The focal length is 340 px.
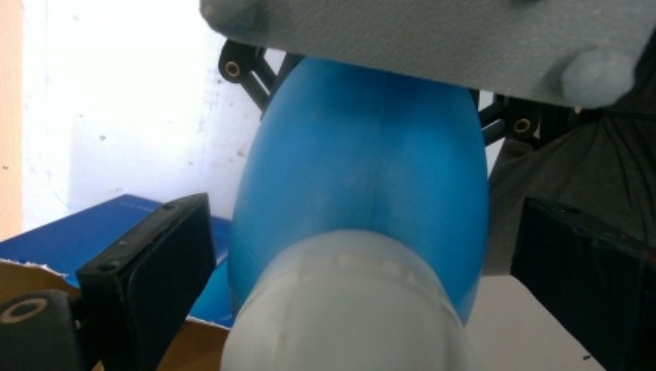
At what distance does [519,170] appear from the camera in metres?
0.452

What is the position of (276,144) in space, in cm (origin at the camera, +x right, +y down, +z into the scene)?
(-1.2, -1.0, 7.9)

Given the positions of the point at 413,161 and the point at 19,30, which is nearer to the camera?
the point at 413,161

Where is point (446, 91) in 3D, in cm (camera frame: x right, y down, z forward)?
(2.8, -2.2, 7.9)

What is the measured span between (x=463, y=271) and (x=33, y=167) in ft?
1.592

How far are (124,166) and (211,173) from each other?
10.1 centimetres

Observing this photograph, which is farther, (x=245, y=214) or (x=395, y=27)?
(x=245, y=214)

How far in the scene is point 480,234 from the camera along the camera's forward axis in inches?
3.14

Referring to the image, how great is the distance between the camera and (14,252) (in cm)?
23.7

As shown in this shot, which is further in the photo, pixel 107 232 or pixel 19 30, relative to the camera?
pixel 19 30

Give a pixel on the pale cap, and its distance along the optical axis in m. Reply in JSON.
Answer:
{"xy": [348, 309], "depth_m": 0.049}

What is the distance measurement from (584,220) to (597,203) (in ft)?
1.407

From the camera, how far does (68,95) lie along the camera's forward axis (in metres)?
0.359

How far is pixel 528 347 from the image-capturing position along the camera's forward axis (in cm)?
59.7

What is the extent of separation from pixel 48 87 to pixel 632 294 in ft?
1.578

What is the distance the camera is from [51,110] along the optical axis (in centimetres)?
36.5

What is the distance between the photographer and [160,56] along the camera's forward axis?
0.340m

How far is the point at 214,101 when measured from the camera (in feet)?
1.143
